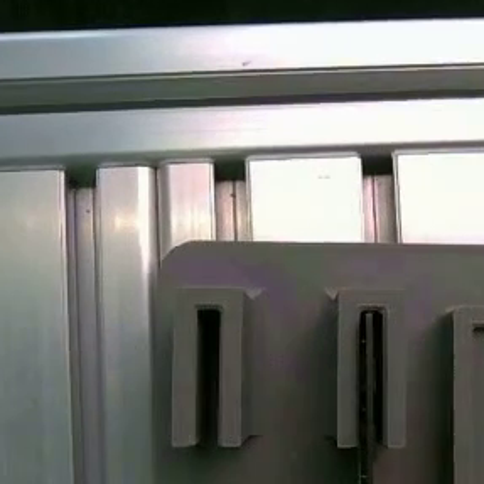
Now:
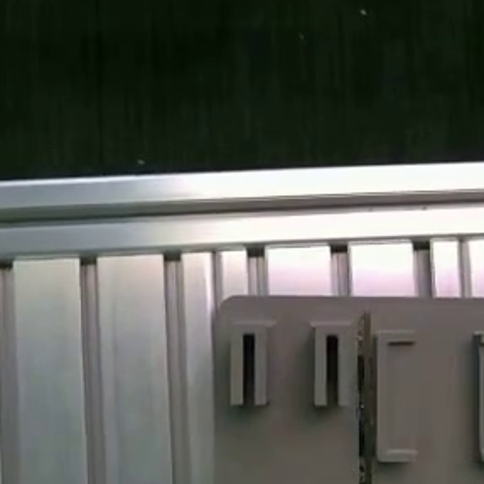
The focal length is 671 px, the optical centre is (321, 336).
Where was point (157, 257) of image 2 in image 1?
[55, 174]
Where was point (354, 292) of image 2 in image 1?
[405, 237]
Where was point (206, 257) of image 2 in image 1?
[142, 174]
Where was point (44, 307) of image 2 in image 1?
out of view
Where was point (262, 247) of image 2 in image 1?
[241, 157]
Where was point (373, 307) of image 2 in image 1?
[443, 263]
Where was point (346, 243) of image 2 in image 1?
[390, 153]
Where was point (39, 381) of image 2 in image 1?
out of view
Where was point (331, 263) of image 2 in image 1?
[362, 188]
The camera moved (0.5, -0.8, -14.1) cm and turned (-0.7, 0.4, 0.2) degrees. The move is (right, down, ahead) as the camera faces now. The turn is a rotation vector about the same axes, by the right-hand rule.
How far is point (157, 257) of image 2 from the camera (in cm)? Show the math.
Same point in image 1: (55, 174)
Lens distortion: small
Without the rotation = (55, 174) rotated by (0.7, -0.4, -0.2) degrees = (48, 166)
Parallax in x = 48 - 157 = -109 px
Pixels from centre = 48 - 321 = -273 px
Depth = (focal length * move right - pixels from centre * move ahead) / parallax = (671 * 0.5 - (-273) * (-14.1)) / (-109) = (335.5 - 3849.3) / (-109) = -3513.8 / (-109) = 32.2 cm
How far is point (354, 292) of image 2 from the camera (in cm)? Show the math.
Same point in image 1: (405, 237)
Lens distortion: small
Without the rotation = (405, 237) rotated by (0.7, -0.4, -0.2) degrees = (400, 228)
Parallax in y = 228 - 292 = -64 px
Pixels from centre = 228 - 336 = -108 px
Depth = (focal length * move down - pixels from centre * move ahead) / parallax = (671 * (-0.8) - (-108) * (-14.1)) / (-64) = (-536.8 - 1522.8) / (-64) = -2059.6 / (-64) = 32.2 cm
